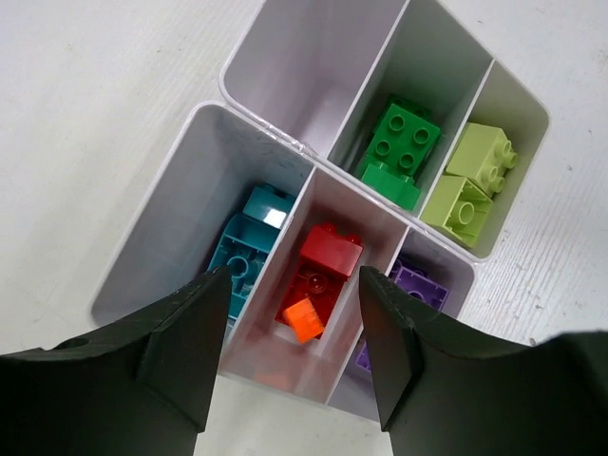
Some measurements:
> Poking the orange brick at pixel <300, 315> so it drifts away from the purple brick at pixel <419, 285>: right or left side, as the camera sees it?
Right
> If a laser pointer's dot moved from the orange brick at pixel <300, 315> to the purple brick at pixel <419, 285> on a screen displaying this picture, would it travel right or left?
Right
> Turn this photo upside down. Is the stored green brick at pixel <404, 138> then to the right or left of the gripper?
Left
